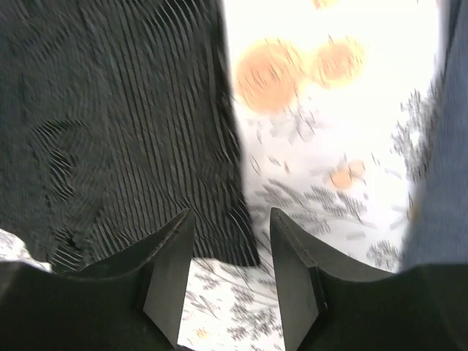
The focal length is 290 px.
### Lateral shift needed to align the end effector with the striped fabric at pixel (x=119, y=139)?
Left by 8.8 cm.

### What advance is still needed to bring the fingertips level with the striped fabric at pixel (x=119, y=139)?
Around 8.5 cm.

